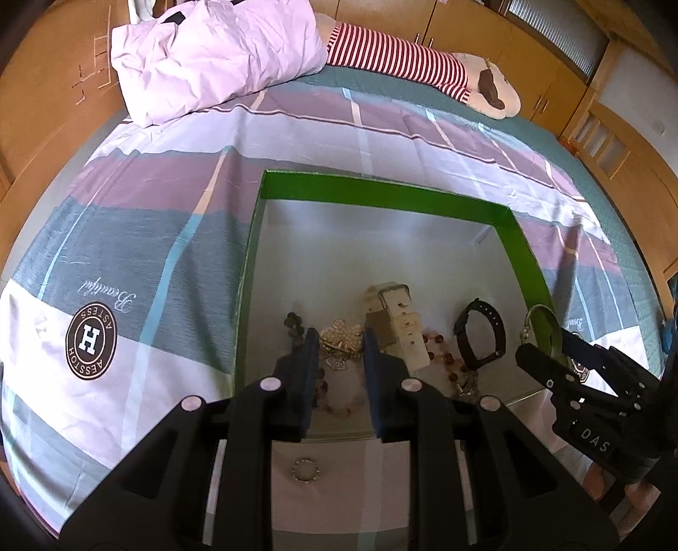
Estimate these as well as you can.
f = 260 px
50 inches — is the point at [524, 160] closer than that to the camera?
yes
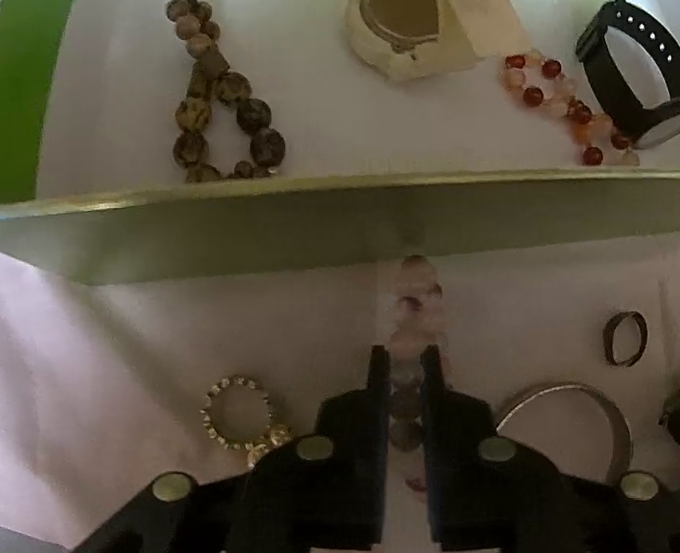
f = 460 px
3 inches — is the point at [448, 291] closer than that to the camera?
no
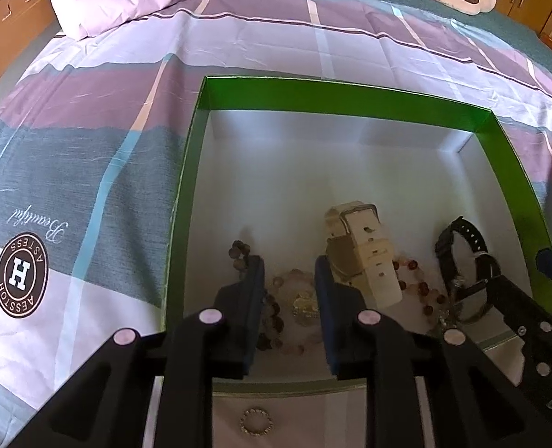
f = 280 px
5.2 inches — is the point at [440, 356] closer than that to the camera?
yes
